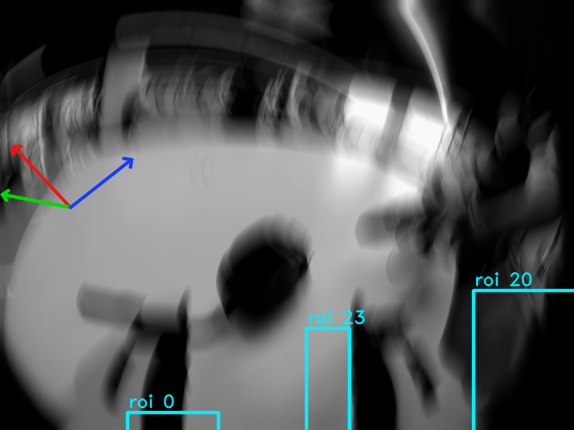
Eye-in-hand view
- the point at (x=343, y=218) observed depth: 38.5 cm
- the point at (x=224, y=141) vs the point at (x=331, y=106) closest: The point at (x=224, y=141)
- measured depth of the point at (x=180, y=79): 442.3 cm
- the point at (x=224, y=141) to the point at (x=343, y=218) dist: 61.1 cm
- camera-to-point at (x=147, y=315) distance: 7.1 cm
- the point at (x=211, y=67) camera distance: 443.1 cm
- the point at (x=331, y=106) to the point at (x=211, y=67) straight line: 437.8 cm
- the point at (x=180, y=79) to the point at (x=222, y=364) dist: 726.2 cm
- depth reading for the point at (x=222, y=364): 12.3 cm
